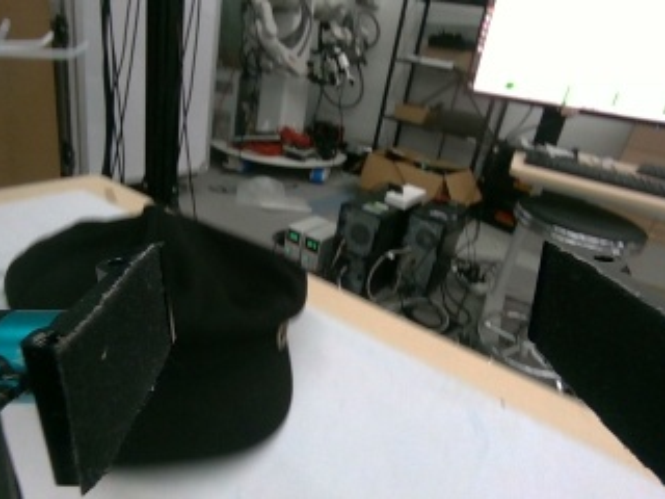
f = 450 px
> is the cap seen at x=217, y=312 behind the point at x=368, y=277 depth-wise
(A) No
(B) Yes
A
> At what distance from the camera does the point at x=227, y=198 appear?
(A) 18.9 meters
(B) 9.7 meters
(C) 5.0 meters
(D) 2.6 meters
D
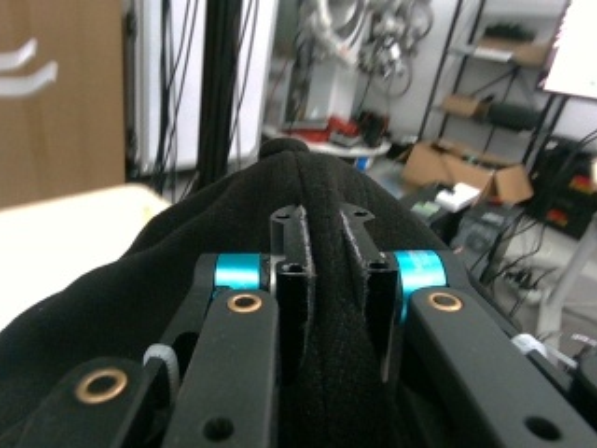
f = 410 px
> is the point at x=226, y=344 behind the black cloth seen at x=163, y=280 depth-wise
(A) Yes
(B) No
B
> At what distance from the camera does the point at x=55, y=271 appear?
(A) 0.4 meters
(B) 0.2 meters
A
